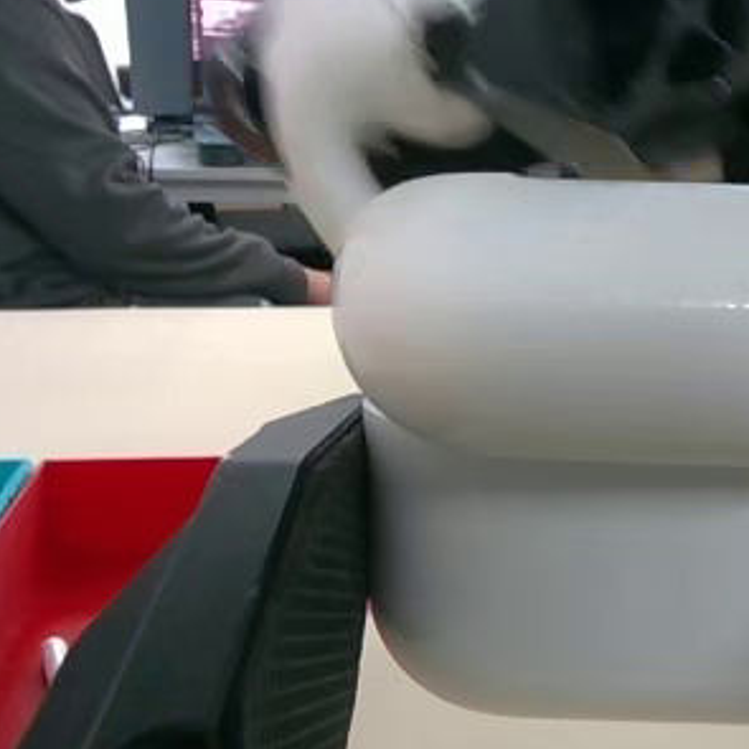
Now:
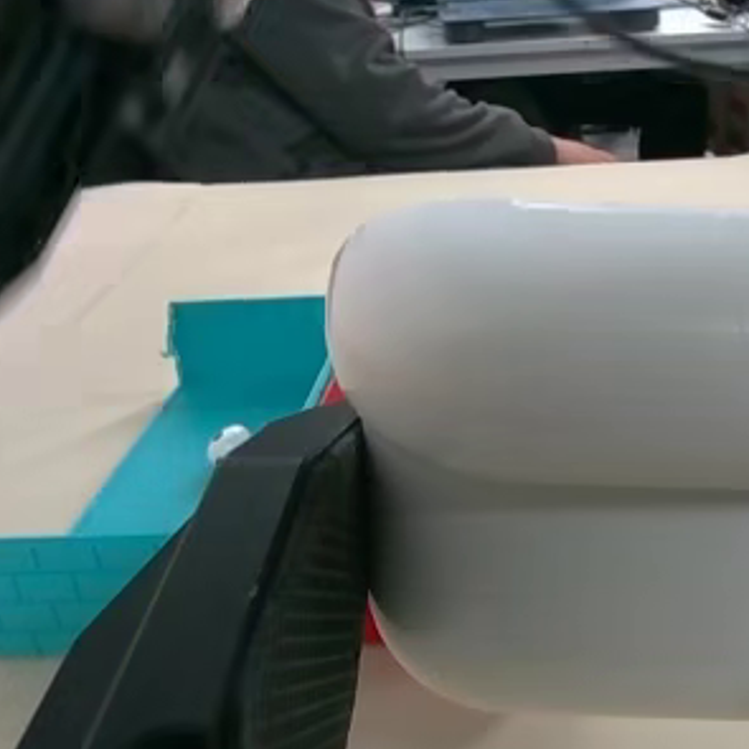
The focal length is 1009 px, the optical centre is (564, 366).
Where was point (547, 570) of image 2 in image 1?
moved
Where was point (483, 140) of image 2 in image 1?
[231, 267]
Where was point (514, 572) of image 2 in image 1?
moved
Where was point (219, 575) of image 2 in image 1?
on the gripper
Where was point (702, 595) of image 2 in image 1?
moved
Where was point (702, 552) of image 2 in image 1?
moved
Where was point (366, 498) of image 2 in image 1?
on the gripper
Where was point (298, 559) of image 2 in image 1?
on the gripper
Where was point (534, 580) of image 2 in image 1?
moved
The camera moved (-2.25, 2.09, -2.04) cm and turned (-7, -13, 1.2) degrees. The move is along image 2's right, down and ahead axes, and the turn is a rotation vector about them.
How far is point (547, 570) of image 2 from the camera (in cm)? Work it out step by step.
Same point in image 1: it moved, so can't triangulate
Depth ~ 8.5 cm
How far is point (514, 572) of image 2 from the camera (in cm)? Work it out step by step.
Same point in image 1: it moved, so can't triangulate
Depth ~ 8.5 cm
